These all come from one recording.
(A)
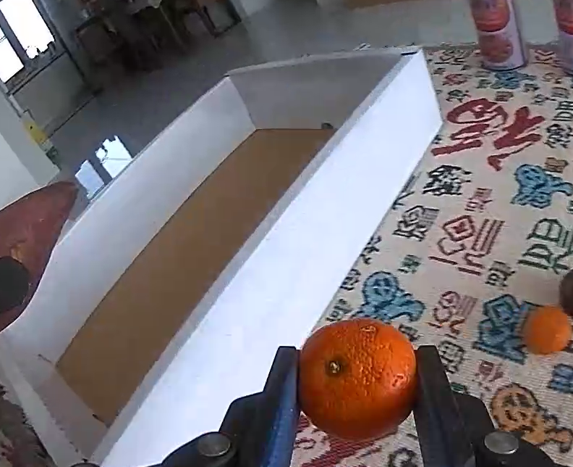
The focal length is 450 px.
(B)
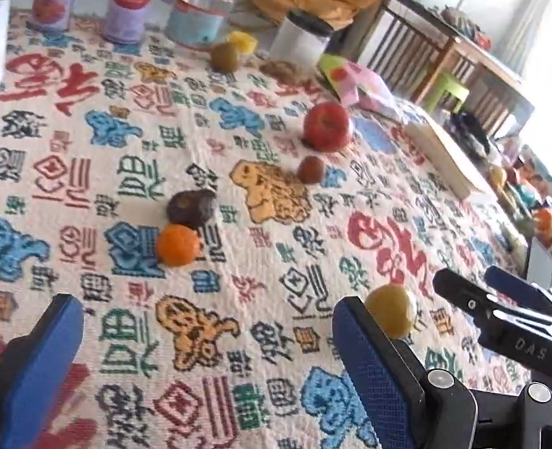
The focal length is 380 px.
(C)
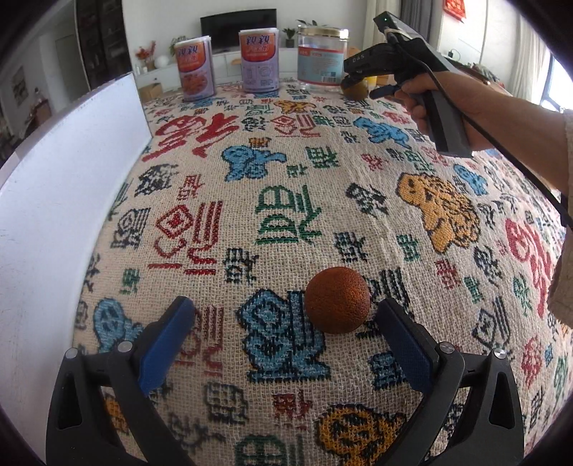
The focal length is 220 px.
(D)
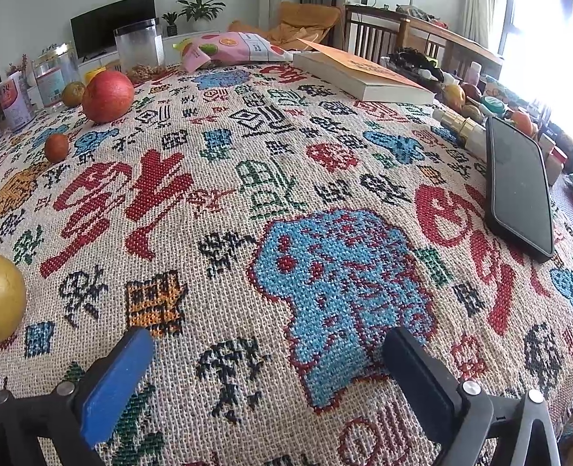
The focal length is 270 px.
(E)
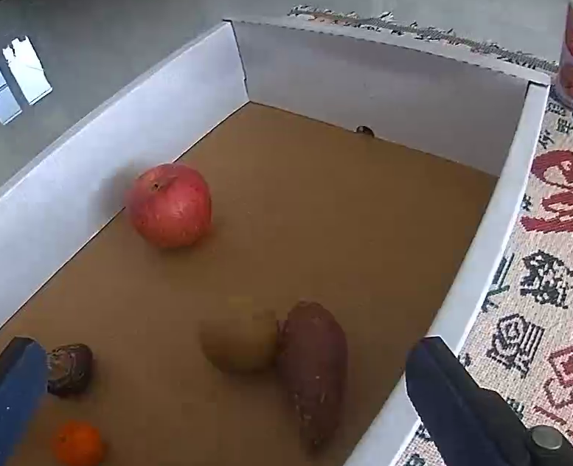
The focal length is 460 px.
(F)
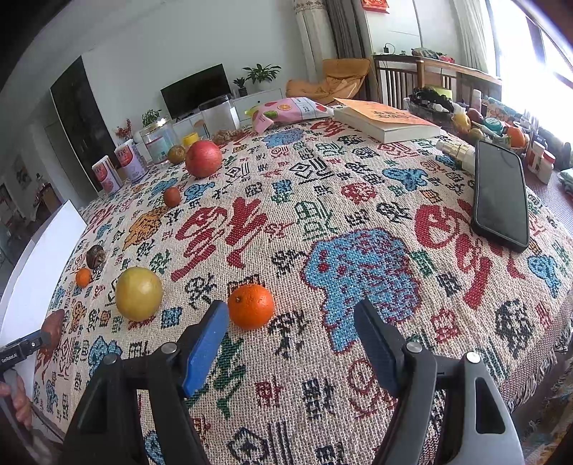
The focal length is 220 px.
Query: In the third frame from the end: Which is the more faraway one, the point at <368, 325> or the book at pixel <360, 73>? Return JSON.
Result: {"estimate": "book at pixel <360, 73>"}
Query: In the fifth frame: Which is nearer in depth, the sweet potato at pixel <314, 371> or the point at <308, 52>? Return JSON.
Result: {"estimate": "sweet potato at pixel <314, 371>"}
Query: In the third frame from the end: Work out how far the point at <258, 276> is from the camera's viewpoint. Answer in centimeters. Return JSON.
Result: {"estimate_cm": 12.9}
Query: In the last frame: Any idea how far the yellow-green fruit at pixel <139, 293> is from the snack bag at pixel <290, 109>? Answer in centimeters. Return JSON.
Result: {"estimate_cm": 48.3}
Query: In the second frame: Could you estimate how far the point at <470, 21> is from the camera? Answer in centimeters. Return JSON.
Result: {"estimate_cm": 218.5}
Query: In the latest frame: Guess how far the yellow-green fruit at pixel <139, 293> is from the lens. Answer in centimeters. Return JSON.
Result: {"estimate_cm": 15.6}
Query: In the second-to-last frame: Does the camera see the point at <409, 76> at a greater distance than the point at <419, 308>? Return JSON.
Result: {"estimate": true}
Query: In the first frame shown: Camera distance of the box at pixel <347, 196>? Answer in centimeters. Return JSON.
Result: {"estimate_cm": 36.9}
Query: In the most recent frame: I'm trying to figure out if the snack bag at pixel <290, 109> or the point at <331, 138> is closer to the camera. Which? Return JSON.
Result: {"estimate": "point at <331, 138>"}
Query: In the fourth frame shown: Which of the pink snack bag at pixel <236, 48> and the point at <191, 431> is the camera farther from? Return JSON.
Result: {"estimate": "pink snack bag at pixel <236, 48>"}
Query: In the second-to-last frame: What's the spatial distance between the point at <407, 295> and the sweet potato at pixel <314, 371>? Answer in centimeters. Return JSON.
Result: {"estimate_cm": 9.5}
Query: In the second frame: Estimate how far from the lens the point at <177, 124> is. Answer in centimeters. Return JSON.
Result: {"estimate_cm": 40.7}
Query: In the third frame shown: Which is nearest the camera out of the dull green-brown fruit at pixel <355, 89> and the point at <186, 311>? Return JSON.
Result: {"estimate": "point at <186, 311>"}
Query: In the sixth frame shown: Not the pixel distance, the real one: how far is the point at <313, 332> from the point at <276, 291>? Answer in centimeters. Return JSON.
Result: {"estimate_cm": 4.6}
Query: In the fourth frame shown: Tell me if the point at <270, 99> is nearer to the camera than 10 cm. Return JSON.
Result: {"estimate": false}
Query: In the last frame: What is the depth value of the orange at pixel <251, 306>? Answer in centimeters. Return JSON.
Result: {"estimate_cm": 14.2}
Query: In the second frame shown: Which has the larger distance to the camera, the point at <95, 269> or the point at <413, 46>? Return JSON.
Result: {"estimate": "point at <413, 46>"}
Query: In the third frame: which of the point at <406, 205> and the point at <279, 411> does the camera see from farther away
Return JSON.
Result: {"estimate": "point at <406, 205>"}
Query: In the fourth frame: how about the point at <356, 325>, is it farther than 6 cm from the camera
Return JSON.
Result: {"estimate": true}
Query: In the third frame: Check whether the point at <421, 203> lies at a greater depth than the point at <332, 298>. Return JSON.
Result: {"estimate": true}
